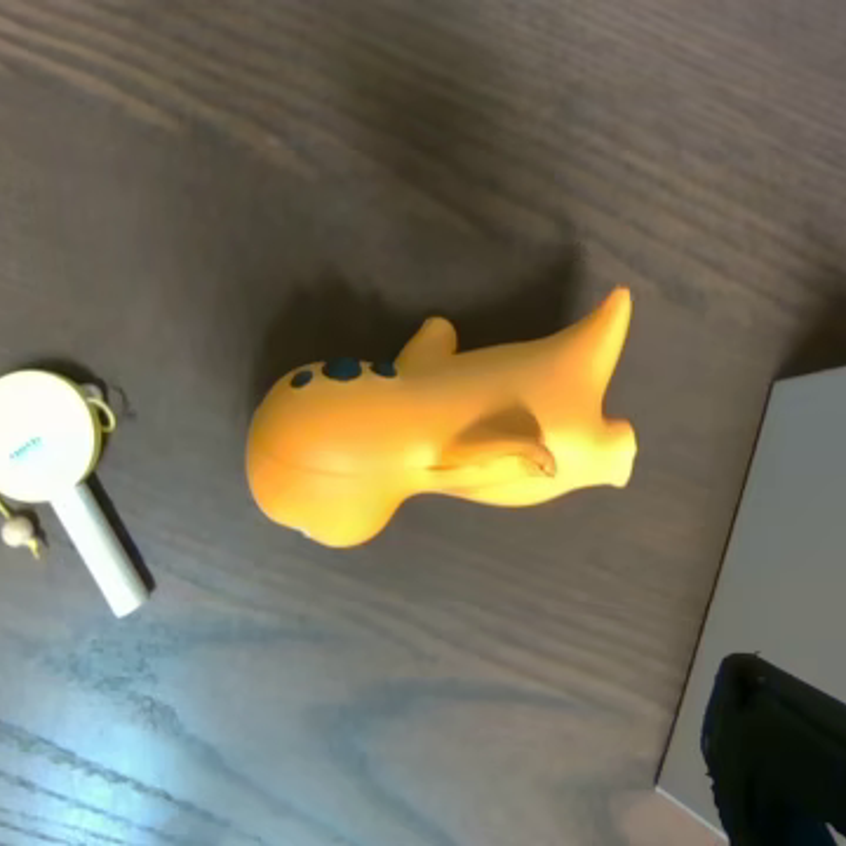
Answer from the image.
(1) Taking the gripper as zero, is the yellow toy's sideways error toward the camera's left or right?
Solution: Right.
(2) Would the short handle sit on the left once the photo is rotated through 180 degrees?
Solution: No.
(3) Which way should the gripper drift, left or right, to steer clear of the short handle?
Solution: Right.
